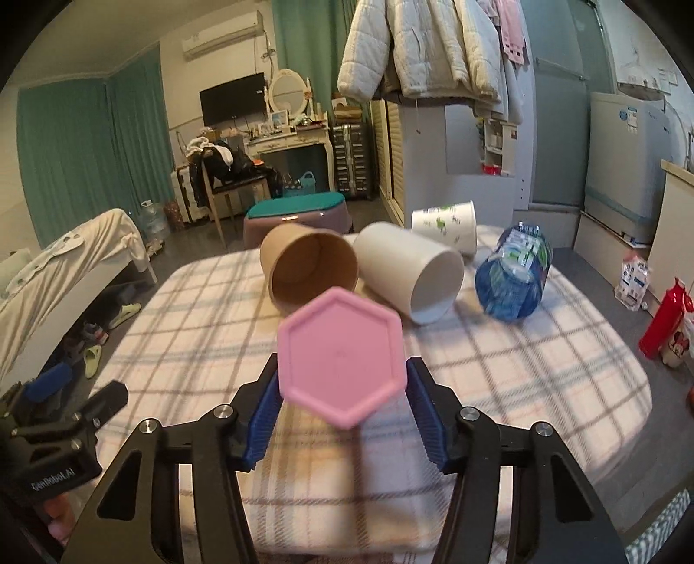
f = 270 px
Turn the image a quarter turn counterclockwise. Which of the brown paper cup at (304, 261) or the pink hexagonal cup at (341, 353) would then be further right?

The pink hexagonal cup

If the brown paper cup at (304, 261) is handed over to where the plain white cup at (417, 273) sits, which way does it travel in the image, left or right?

Right

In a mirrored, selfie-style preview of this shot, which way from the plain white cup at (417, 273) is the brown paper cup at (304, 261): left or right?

Right

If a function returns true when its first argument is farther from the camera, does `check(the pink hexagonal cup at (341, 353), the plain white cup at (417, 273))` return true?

No

